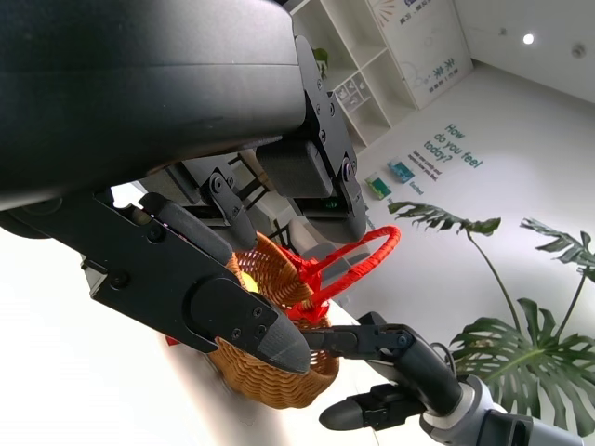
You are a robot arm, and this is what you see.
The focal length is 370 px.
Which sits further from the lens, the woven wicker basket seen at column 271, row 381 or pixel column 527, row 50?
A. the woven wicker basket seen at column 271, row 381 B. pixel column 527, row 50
B

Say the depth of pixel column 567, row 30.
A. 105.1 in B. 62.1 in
A

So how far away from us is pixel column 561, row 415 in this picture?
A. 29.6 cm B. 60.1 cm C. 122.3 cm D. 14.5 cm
C

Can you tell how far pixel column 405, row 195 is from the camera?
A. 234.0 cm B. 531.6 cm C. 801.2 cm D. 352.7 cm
D

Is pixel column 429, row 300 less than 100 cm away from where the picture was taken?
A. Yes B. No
B

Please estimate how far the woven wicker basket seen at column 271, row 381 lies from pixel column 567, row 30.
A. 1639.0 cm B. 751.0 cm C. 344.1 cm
C

